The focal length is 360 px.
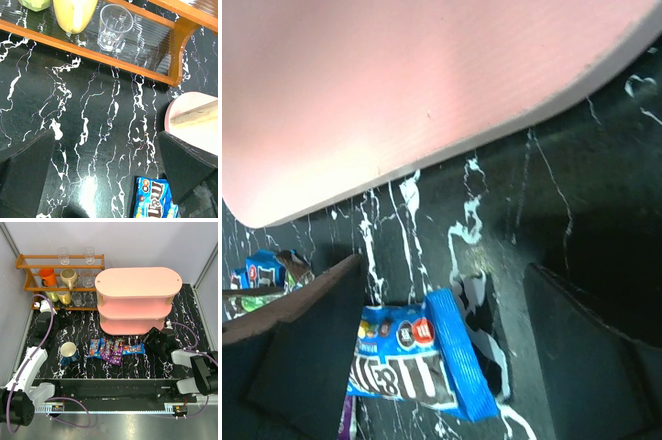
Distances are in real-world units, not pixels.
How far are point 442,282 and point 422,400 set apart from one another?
5.8cm

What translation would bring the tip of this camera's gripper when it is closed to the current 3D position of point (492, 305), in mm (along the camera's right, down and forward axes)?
(24, 19, 18)

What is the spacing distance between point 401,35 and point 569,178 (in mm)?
90

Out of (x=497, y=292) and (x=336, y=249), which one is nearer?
(x=497, y=292)

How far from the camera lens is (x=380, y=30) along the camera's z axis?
15.6cm

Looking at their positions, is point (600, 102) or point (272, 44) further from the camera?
point (272, 44)

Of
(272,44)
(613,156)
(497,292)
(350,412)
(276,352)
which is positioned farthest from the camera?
(350,412)

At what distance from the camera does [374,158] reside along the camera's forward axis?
0.562 feet

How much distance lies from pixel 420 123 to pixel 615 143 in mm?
74

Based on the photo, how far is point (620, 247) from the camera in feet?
0.412

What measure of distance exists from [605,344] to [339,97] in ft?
0.544

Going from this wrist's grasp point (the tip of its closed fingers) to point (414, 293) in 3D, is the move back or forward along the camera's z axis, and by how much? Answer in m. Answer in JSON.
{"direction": "forward", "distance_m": 0.054}

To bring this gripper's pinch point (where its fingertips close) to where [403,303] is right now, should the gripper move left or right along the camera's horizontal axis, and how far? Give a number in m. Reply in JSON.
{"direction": "left", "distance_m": 0.022}

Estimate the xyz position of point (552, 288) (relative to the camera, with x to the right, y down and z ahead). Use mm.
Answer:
(33, 21, 108)

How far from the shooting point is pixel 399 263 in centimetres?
20.9

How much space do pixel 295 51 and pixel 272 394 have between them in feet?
0.644

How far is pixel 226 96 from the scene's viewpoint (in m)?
0.283

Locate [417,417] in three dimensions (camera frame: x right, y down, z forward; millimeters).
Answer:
(-15, 120, 215)

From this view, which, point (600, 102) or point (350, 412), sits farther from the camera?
point (350, 412)

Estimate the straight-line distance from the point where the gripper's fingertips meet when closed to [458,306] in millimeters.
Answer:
41

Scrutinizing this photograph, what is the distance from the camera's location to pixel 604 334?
7.4 centimetres

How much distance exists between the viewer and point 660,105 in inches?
4.44

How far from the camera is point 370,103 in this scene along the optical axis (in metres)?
0.167

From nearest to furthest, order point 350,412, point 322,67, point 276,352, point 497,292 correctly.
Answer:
point 276,352
point 497,292
point 322,67
point 350,412

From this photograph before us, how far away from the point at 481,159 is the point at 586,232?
0.182 feet

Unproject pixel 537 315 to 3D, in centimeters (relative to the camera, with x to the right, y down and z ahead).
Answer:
(3.3, 3.3, 12.2)

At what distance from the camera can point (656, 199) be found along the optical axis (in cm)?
11.6
